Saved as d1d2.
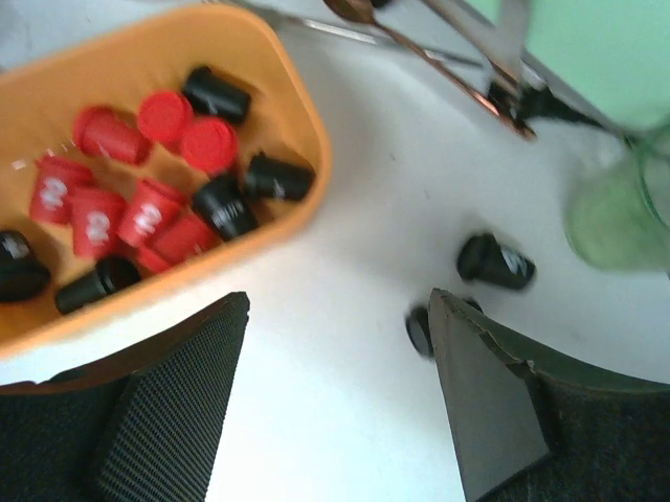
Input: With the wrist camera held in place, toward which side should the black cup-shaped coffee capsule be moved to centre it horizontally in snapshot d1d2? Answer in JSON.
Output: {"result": "right"}
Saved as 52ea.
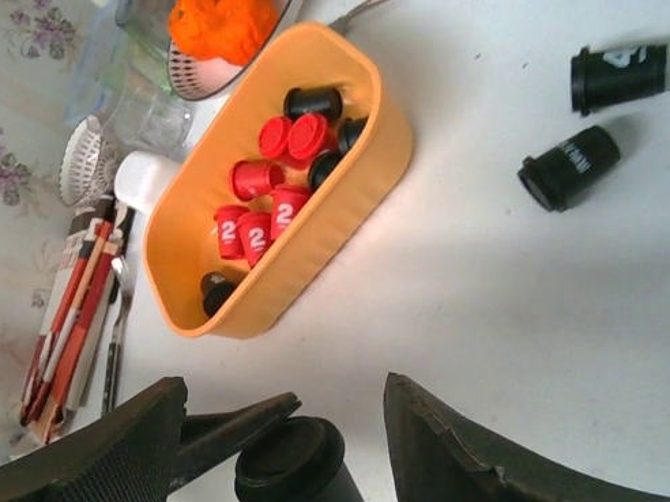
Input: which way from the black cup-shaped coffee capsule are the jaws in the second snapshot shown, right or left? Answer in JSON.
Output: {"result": "left"}
